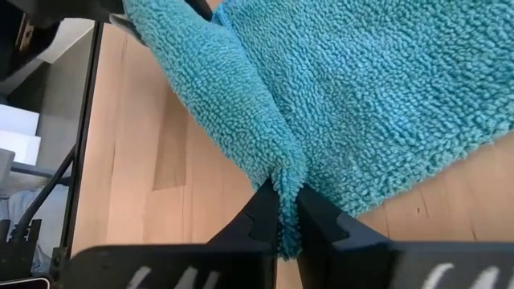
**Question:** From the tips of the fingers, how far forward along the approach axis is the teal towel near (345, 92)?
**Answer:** Approx. 24 millimeters.

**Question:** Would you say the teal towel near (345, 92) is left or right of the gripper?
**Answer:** For the teal towel near (345, 92), it's right.

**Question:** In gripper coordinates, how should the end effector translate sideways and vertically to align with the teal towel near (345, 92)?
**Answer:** The gripper should go 29 millimeters to the right and 37 millimeters up.

